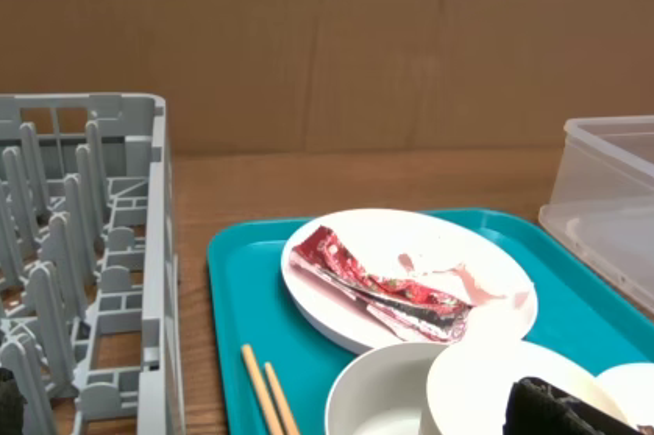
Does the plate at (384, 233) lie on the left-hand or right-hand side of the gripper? right
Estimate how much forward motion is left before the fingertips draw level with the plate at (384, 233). ~32.5 cm
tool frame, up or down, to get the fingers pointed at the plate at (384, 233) down
